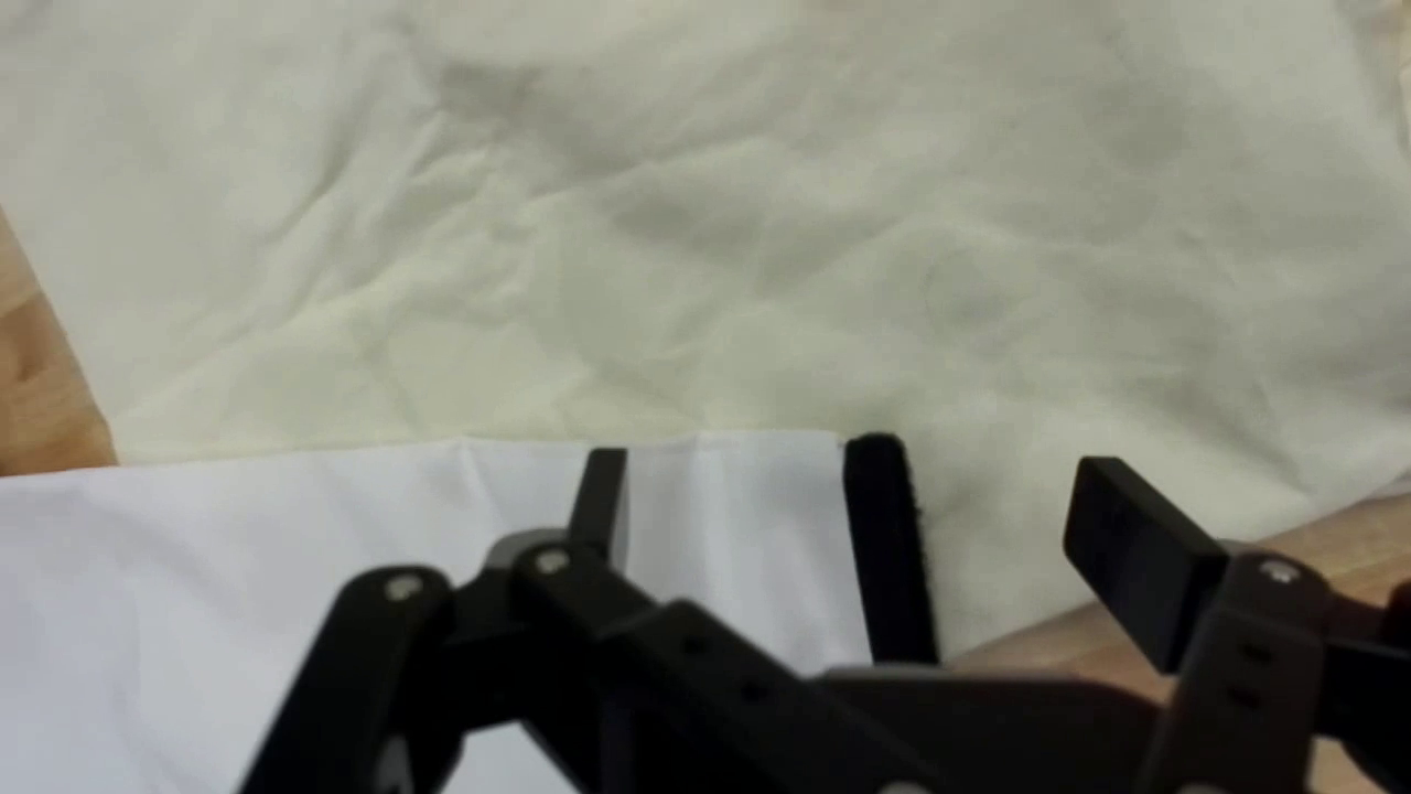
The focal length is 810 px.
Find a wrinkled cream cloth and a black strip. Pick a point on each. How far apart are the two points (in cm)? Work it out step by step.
Wrinkled cream cloth: pixel (715, 254), depth ≈ 22.1 cm
Black strip: pixel (887, 550), depth ≈ 20.3 cm
Offset in the image plane ≈ 8.9 cm
Depth offset = 22.1 − 20.3 = 1.8 cm
Straight-line distance = √(offset in the image plane² + depth offset²) = √(8.9² + 1.8²) = 9.1 cm
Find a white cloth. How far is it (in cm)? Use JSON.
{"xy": [198, 596], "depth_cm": 27.4}
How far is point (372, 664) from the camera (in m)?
0.09
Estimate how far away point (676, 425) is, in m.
0.23
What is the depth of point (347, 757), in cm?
7.8
